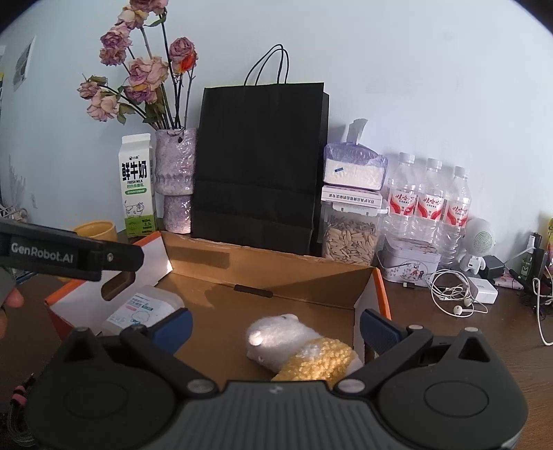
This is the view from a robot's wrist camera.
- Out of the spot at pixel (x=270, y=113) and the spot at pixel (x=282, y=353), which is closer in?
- The spot at pixel (x=282, y=353)
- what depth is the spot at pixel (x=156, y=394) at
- 4.9 centimetres
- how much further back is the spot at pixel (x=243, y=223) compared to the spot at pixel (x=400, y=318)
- 17.4 centimetres
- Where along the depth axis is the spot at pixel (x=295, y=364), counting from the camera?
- 18.7 centimetres
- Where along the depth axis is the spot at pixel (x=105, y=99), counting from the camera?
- 38.0 centimetres
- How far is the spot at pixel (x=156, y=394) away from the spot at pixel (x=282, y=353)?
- 17.4 centimetres
